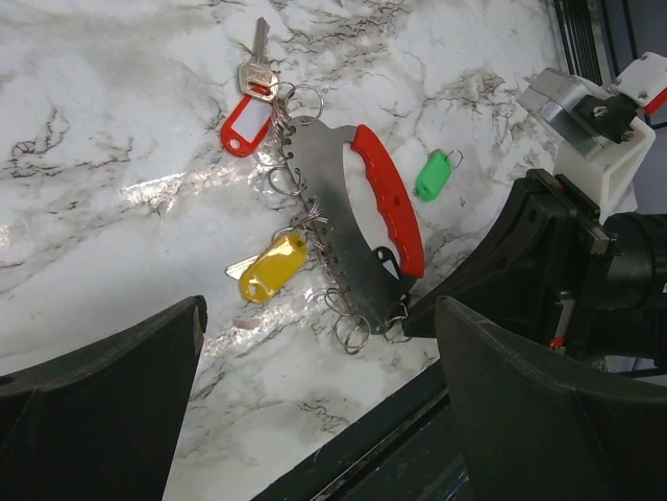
Is the x-value of the red-tagged key near (244, 129) larger than that of the red handle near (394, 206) in the image?
No.
Does nudging the red-tagged key near (244, 129) toward the left edge of the picture mean closing in on the red handle sideways?
No.
